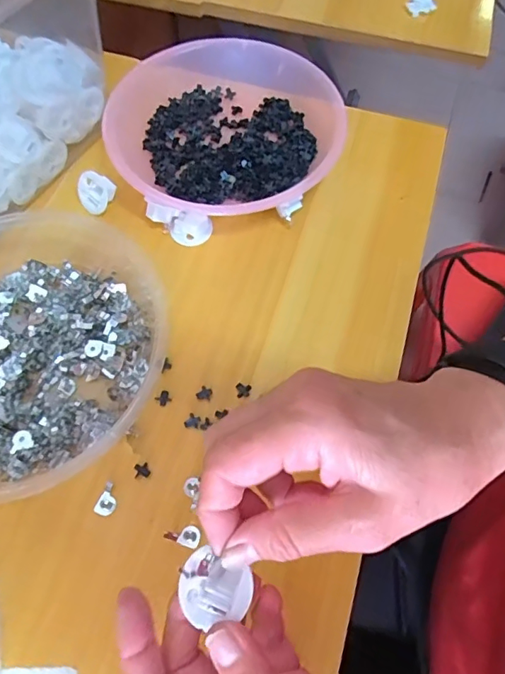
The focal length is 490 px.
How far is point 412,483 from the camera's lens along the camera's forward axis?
187mm

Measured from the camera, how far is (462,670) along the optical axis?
292 mm

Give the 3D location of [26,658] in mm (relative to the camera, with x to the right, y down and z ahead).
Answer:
(-120, 171, 270)

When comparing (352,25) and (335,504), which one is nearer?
(335,504)

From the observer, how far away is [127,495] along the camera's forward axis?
0.307 m

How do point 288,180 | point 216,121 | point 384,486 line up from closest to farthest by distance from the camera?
point 384,486 → point 288,180 → point 216,121

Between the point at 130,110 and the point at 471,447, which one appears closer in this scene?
the point at 471,447

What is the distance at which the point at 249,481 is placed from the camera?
0.643 ft

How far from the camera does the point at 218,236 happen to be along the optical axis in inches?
15.36

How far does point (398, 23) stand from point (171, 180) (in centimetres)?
41.8

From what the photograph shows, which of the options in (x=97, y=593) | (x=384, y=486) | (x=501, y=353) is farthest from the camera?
(x=97, y=593)

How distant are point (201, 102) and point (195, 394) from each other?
0.277 m

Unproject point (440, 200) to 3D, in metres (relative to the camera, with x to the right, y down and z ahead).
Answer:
(0.398, -0.288, 1.032)

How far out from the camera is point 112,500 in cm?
30.5

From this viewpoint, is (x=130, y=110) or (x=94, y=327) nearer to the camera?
(x=94, y=327)

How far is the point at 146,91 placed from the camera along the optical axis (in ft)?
1.394

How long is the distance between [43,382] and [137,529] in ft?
0.375

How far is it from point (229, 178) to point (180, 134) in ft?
0.226

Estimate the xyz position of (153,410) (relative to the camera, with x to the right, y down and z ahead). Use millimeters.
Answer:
(-65, 49, 328)

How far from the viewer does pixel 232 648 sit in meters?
0.197

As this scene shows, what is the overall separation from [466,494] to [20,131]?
371 millimetres

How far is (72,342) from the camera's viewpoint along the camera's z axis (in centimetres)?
34.1

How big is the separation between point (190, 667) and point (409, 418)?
0.482ft
